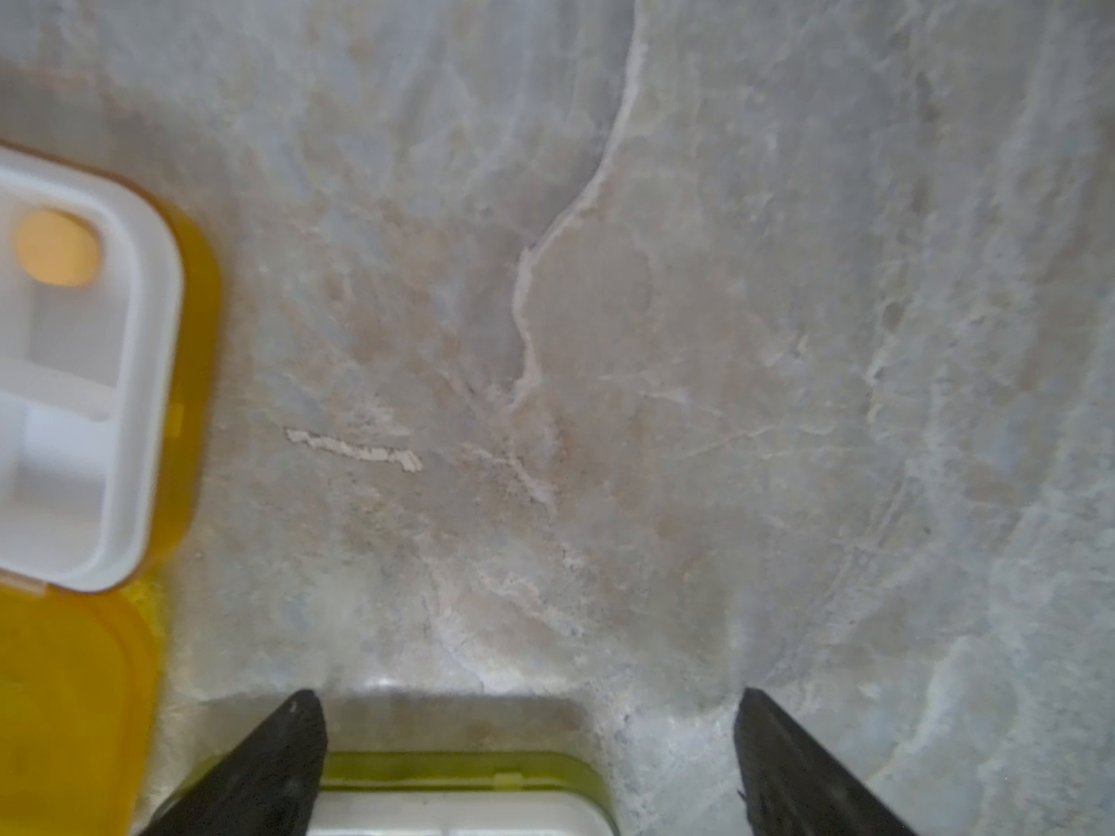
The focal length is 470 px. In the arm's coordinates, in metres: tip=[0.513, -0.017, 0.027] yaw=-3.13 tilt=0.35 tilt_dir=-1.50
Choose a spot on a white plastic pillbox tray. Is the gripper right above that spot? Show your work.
White plastic pillbox tray: at (19, 370)
Where the gripper would land: (524, 684)
Error right in the picture: about -0.101 m
Error up in the picture: about 0.063 m
Picture right, in the arm's axes = (cos(yaw), sin(yaw)) = (cos(-3.13), sin(-3.13)) = (-1.000, -0.012)
Picture up, in the arm's axes = (-sin(yaw), cos(yaw)) = (0.012, -1.000)
Move = error right * picture right + error up * picture up = -0.101 * (-1.000, -0.012) + 0.063 * (0.012, -1.000) = (0.102, -0.062) m
New position = tip + move = (0.513, -0.017) + (0.102, -0.062) = (0.615, -0.079) m
Length of the move = sqrt(0.102^2 + (-0.062)^2) = 0.119 m
Lined up (within 0.02 m)? 0.119 >= 0.02, so no
